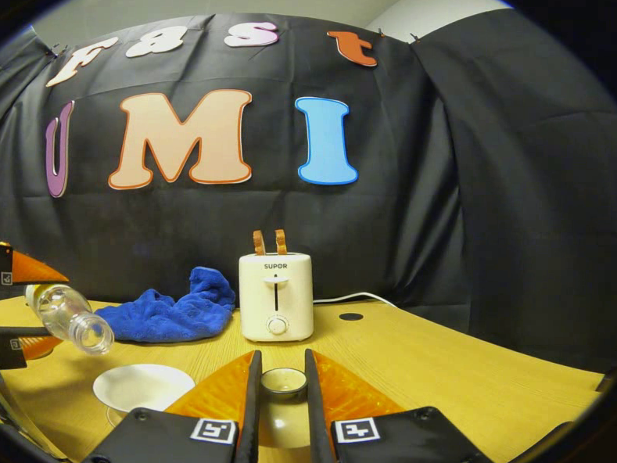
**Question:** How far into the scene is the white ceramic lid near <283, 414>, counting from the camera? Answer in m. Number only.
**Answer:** 0.085

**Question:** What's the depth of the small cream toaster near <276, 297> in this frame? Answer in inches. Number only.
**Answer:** 15.9

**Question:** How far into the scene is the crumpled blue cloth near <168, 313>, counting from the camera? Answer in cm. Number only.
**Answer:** 40.2

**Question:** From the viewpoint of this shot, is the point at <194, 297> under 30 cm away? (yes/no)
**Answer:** no

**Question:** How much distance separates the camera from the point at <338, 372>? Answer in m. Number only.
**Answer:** 0.107

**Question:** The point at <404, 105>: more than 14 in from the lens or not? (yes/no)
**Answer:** yes

